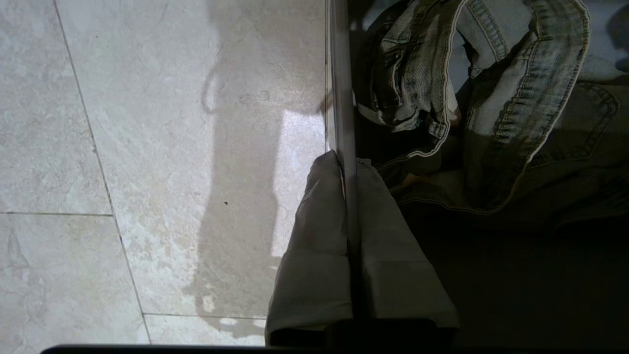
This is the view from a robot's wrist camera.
Could you tell me how far apart the spot at pixel (161, 141) and the spot at pixel (133, 315) really are in centimetres? -> 36.2 centimetres
In this picture, how far from the camera is the spot at pixel (97, 294) in centimetres? -> 58.9 centimetres
Does the spot at pixel (133, 315) appear closer to the camera than the spot at pixel (146, 217) in this picture? -> no
If I'm looking through this camera, how far away is the spot at pixel (70, 231) in centimetres? -> 54.0 centimetres
Looking at this photo, what's the depth of the spot at pixel (161, 141) in centimetres? -> 46.6 centimetres
So how far away from us is the spot at pixel (102, 213) in this picture in centimetres? -> 52.1 centimetres
In this picture, how far from the camera is the spot at pixel (76, 169) in centimetres? -> 49.4 centimetres
